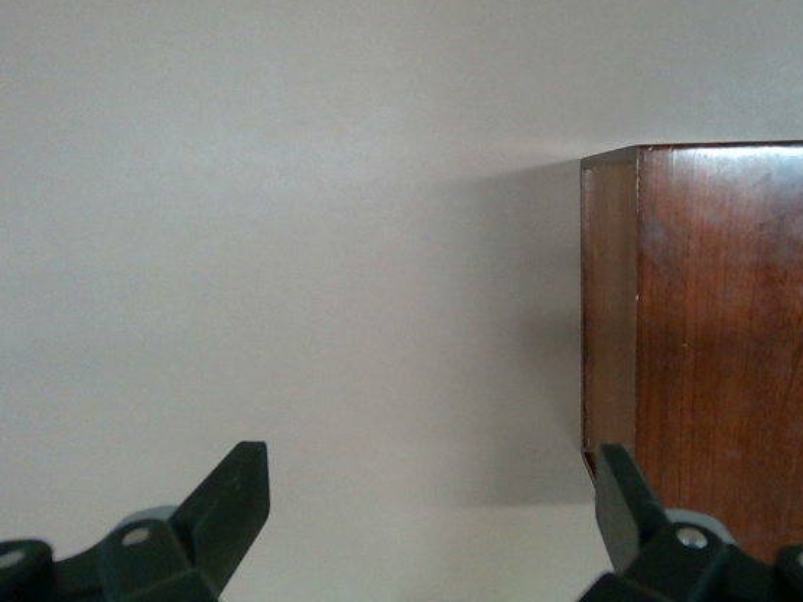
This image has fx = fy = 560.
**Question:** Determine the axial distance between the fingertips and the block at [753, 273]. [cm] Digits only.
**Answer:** 25.8

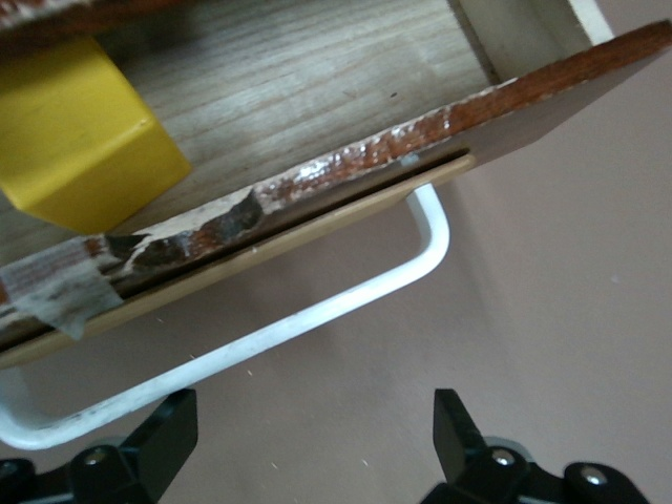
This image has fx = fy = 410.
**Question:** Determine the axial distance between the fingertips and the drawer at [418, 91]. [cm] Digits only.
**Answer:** 4.7

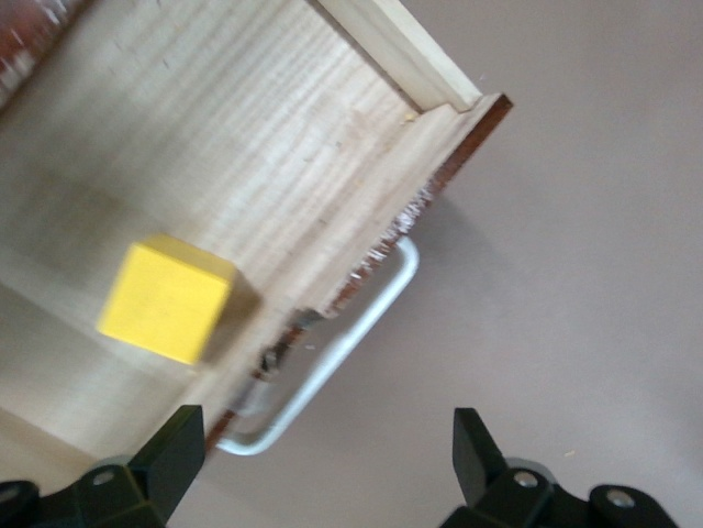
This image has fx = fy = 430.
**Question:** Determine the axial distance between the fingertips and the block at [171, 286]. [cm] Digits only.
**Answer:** 4.8

